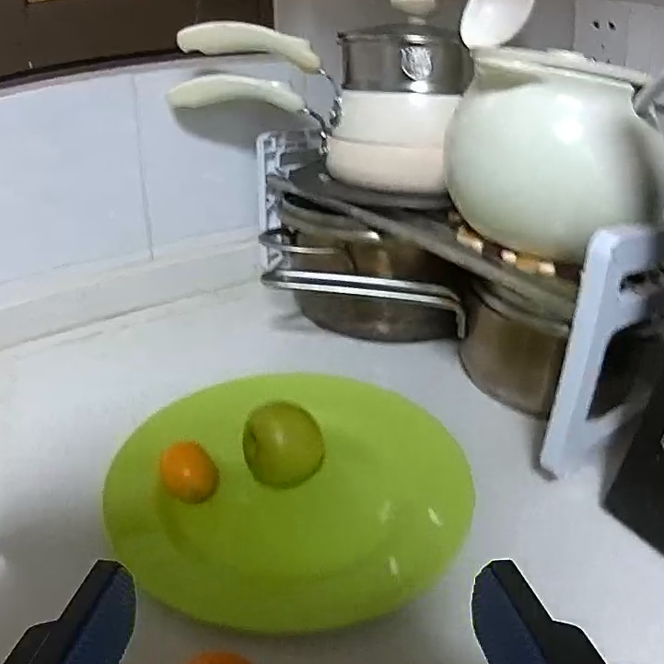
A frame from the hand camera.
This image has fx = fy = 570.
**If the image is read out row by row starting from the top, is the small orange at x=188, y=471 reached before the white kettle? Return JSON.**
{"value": "no"}

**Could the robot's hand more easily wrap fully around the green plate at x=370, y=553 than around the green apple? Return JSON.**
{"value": "no"}

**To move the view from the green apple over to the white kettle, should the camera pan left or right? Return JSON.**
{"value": "right"}

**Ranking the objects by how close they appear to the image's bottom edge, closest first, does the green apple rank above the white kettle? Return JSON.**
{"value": "yes"}

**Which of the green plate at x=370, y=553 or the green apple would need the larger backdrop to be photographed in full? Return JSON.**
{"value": "the green plate"}

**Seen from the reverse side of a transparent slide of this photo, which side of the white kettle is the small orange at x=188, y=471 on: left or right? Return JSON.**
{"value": "right"}

